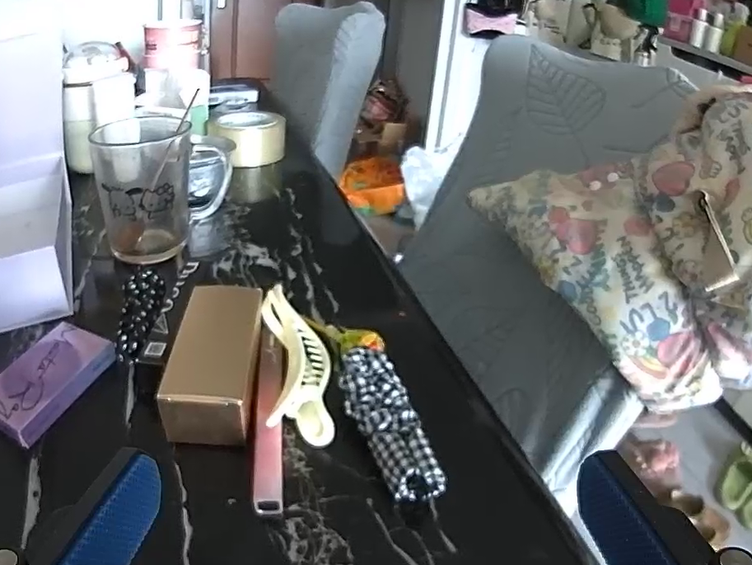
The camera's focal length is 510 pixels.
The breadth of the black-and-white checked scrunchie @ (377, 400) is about 29 mm.
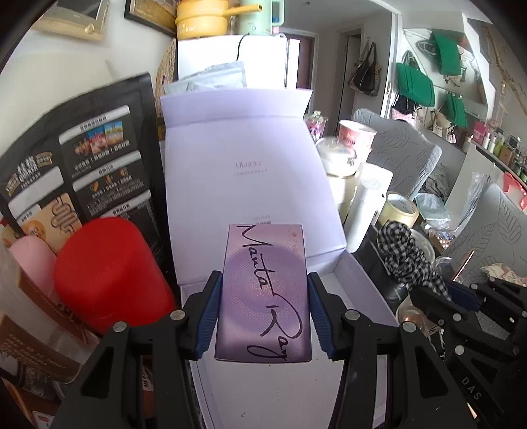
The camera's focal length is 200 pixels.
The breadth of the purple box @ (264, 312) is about 47 mm.
